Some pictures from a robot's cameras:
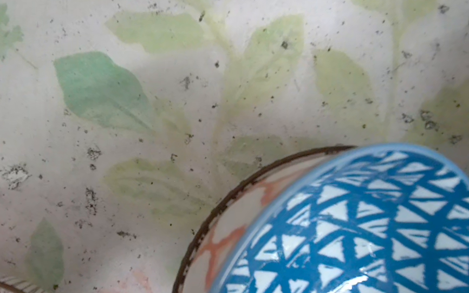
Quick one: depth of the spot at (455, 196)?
Around 5.5 inches.
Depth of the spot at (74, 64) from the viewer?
Around 6.6 inches.
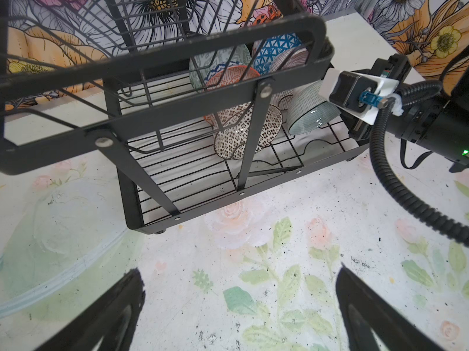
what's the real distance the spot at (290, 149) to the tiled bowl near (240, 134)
Around 3.8 inches.
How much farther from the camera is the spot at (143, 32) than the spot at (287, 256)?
Around 2.9 inches.
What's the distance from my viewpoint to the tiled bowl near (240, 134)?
Around 14.2 inches.
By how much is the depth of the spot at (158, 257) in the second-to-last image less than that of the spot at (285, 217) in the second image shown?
6.5 inches.
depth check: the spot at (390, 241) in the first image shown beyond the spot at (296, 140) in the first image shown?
No.
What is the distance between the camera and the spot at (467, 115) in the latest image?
Around 7.6 inches.
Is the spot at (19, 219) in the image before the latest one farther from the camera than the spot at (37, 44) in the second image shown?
No.
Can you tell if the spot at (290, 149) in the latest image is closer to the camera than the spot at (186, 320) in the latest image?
No.
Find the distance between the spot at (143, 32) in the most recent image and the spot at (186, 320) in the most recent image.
Around 19.0 inches.
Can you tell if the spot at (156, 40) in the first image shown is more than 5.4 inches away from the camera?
Yes.
